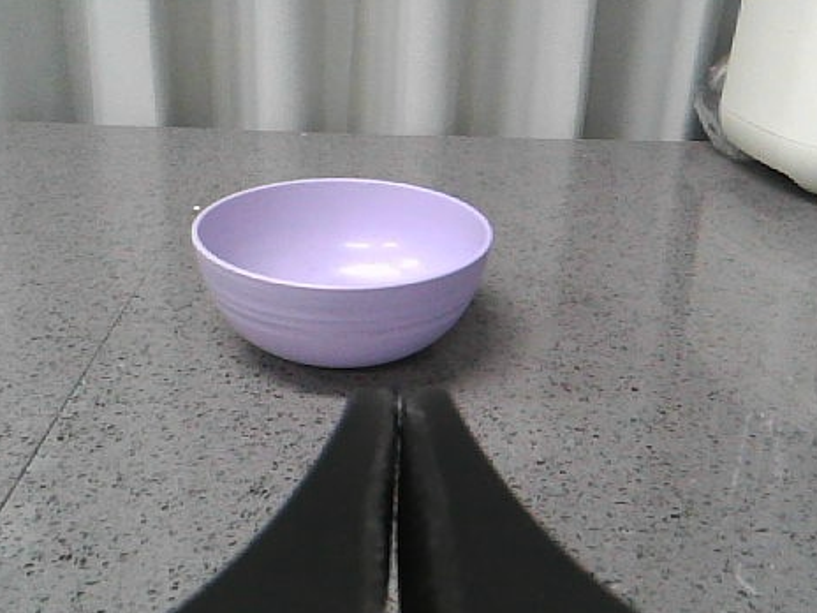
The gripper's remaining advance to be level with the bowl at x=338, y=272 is 30.5 centimetres.
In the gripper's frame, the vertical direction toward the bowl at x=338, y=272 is down.
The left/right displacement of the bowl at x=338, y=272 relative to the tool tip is 3.0 centimetres left.
